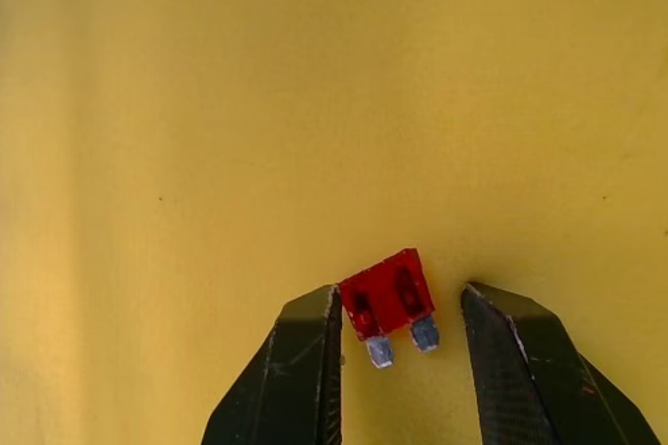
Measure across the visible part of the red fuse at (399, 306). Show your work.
Actual size ≈ 1.6 cm
Edge pixels: (353, 323), (430, 295)
Apparent size = √((430 − 353)² + (323 − 295)²) = 82 px
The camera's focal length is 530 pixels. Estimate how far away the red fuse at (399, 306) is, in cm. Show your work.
Depth = focal length × actual size ÷ apparent size = 530 × 1.6 ÷ 82 = 10.3 cm
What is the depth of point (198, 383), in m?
0.12
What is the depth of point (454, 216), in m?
0.10
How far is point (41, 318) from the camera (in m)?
0.14
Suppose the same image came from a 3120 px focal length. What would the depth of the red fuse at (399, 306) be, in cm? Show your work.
Depth = focal length × actual size ÷ apparent size = 3120 × 1.6 ÷ 82 = 60.9 cm
